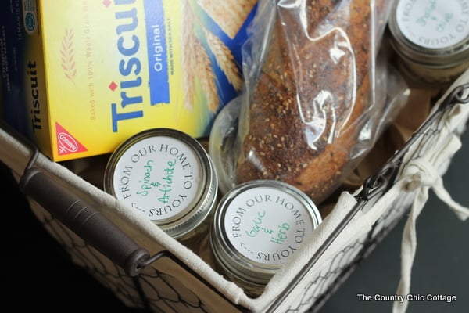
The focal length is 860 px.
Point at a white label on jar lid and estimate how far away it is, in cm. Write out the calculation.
Pixel: (266, 224)
Edges: (222, 221), (312, 230)
Apparent size = √((312 − 222)² + (230 − 221)²) = 90 px
True size ≈ 5.8 cm
Distance from the camera = focal length × true size / apparent size = 860 × 5.8 / 90 = 55.4 cm
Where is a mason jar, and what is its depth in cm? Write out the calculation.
Pixel: (165, 181)
Edges: (124, 141), (209, 224)
Apparent size = √((209 − 124)² + (224 − 141)²) = 119 px
True size ≈ 7.9 cm
Distance from the camera = focal length × true size / apparent size = 860 × 7.9 / 119 = 57.1 cm
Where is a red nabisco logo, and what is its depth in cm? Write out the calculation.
Pixel: (67, 142)
Edges: (55, 122), (76, 152)
Apparent size = √((76 − 55)² + (152 − 122)²) = 37 px
True size ≈ 2.5 cm
Distance from the camera = focal length × true size / apparent size = 860 × 2.5 / 37 = 58.1 cm
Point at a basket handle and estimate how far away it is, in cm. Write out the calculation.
Pixel: (84, 221)
Edges: (24, 174), (141, 266)
Apparent size = √((141 − 24)² + (266 − 174)²) = 149 px
True size ≈ 8.9 cm
Distance from the camera = focal length × true size / apparent size = 860 × 8.9 / 149 = 51.4 cm
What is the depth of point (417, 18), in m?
0.66
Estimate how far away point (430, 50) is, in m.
0.64
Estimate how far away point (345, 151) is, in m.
0.64
